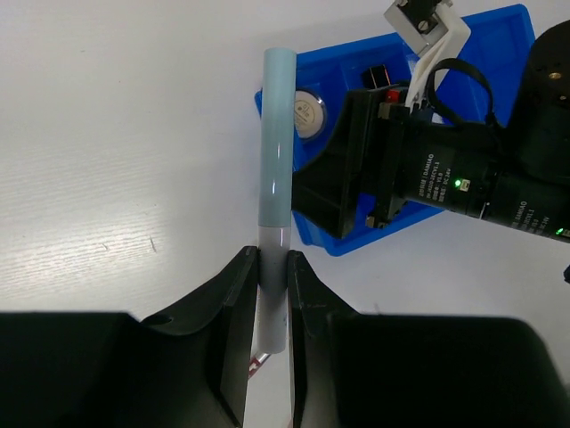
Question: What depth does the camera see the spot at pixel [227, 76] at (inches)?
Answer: The depth is 15.6 in.

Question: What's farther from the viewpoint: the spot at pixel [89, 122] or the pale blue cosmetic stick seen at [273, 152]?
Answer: It would be the spot at pixel [89, 122].

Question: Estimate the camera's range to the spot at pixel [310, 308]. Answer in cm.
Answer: I'd estimate 8.4 cm.

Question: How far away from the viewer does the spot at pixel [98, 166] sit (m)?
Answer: About 0.357 m from the camera.

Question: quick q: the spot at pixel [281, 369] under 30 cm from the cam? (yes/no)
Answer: no

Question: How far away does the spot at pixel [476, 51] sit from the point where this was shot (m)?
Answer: About 0.444 m from the camera.

